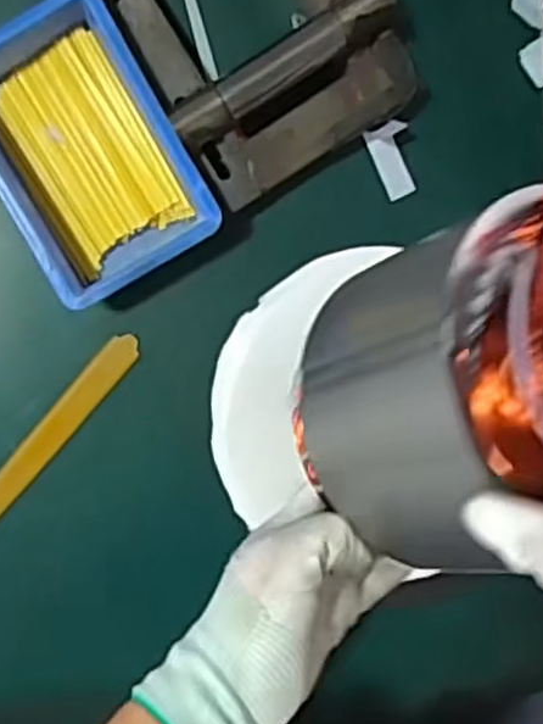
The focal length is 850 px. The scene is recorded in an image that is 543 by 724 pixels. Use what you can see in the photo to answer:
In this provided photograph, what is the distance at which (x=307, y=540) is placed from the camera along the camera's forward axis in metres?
0.386

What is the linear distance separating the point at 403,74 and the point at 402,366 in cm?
18.2

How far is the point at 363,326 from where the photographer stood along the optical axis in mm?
421

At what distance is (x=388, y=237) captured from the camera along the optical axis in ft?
1.739

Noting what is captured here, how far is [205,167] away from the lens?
1.567 feet

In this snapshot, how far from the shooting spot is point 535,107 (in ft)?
1.716

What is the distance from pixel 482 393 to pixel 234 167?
8.95 inches

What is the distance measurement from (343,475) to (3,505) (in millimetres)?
226

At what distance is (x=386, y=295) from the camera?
42.7 cm

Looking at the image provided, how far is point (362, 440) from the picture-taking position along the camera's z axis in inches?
15.97

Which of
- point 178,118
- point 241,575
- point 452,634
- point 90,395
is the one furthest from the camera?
point 452,634

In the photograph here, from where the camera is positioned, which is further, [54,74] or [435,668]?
[435,668]

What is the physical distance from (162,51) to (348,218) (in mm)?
148

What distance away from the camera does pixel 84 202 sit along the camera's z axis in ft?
1.603

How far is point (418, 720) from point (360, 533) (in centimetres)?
24.0

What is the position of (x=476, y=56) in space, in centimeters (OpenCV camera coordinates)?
(12.0, -18.1, 52.5)

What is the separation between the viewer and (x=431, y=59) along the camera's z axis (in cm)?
52.6

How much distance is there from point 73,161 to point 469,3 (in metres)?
0.253

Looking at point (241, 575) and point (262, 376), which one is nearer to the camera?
point (241, 575)

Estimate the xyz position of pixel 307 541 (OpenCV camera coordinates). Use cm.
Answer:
(1.6, 8.1, 38.6)

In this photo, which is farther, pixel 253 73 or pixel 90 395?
pixel 90 395

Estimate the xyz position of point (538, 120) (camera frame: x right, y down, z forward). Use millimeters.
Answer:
(155, -141, 522)

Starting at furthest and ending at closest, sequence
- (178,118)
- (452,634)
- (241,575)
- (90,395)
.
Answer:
(452,634) → (90,395) → (178,118) → (241,575)
